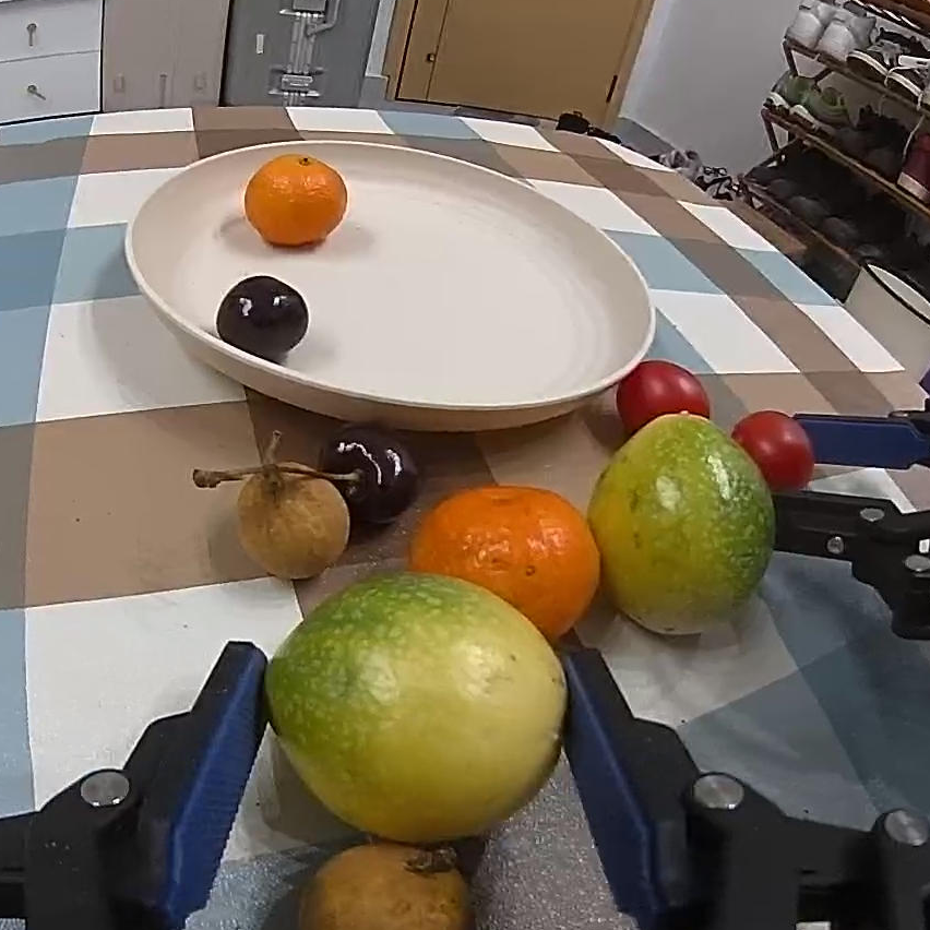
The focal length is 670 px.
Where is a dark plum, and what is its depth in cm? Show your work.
Position in the image: (263, 314)
Endpoints: (223, 297), (303, 336)
Size in the image = √((303 − 223)² + (336 − 297)²) = 89 px
Physical size ≈ 3.1 cm
Distance from the camera = focal length × physical size ÷ size in the image = 670 × 3.1 ÷ 89 = 23.3 cm
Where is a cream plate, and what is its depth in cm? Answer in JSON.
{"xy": [463, 300], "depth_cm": 29.1}
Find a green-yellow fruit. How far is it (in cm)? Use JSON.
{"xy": [681, 512], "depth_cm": 16.0}
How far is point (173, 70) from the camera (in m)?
1.42
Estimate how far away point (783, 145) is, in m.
1.73
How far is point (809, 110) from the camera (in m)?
1.43
